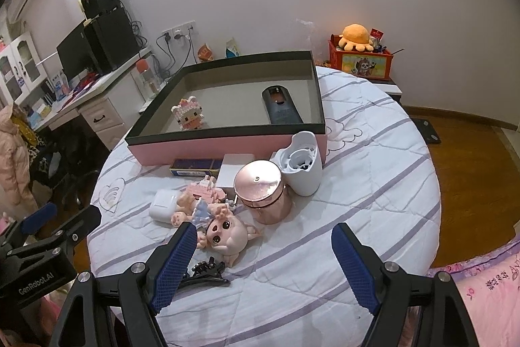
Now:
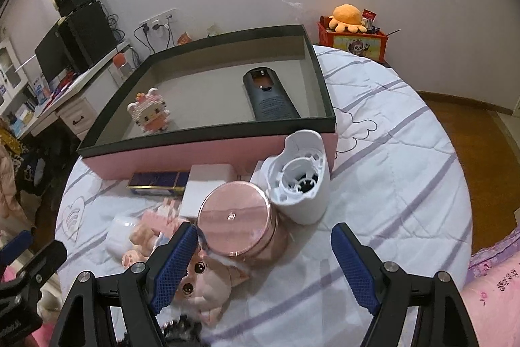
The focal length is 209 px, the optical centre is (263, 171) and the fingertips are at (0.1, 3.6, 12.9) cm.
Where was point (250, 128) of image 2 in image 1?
[266, 129]
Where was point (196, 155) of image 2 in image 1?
[227, 147]
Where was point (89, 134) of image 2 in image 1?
[135, 126]
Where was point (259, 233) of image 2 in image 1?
[274, 189]
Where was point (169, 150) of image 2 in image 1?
[205, 143]
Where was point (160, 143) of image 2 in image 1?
[197, 136]
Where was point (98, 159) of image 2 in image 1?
[141, 147]
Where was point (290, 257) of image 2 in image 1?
[292, 217]
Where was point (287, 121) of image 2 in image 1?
[293, 125]
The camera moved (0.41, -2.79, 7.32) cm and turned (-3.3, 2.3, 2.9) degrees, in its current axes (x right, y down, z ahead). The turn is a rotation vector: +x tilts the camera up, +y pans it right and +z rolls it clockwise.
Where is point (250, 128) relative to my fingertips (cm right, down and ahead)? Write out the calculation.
Match in image 1: (266, 129)
Lens distortion: small
Corrected for the turn = (266, 129) rotated by (3.3, -2.3, -2.9) degrees = (255, 116)
Disparity in y = 116 - 128 = -12 px
Pixels from centre = 116 - 171 = -55 px
Depth = (focal length * move down - pixels from centre * move ahead) / disparity = (209 * (-2.79) - (-55) * 7.32) / (-12) = (-583.11 - (-402.6)) / (-12) = -180.51 / (-12) = 15.0 cm
Right of the camera = (x - centre x) * depth / focal length = (250 - 263) * 15.0 / 209 = -0.9 cm
Down from the camera = (y - centre y) * depth / focal length = (128 - 171) * 15.0 / 209 = -3.1 cm
From the fingertips = (right, down, depth) - fingertips = (-0.9, -3.1, 15.0) - (0.1, 3.6, 12.9) = (-1.0, -6.7, 2.1) cm
Is that point where the fingertips would close? no
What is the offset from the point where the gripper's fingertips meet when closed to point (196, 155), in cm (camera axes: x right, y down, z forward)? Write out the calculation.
Match in image 1: (227, 147)
Lens distortion: too large to triangulate
Depth ~ 16.7 cm
Right of the camera ~ -5.6 cm
Down from the camera ~ -1.4 cm
From the fingertips = (right, down, depth) - fingertips = (-5.6, -1.4, 16.7) - (0.1, 3.6, 12.9) = (-5.7, -5.0, 3.8) cm
Is that point where the fingertips would close? no
